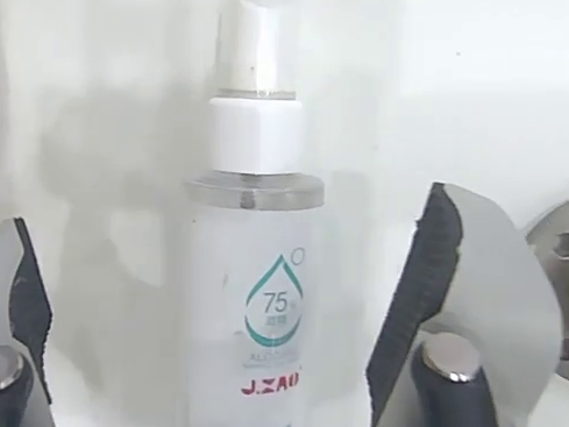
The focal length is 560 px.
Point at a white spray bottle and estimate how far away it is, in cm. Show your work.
Location: (250, 260)
Edges: (185, 239), (316, 245)
Size in the image = √((316 − 185)² + (245 − 239)²) = 131 px
Real size ≈ 3.4 cm
Distance = focal length × real size / size in the image = 560 × 3.4 / 131 = 14.5 cm
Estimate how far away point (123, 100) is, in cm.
18.1
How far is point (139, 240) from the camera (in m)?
0.189
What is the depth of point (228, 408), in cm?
14.7
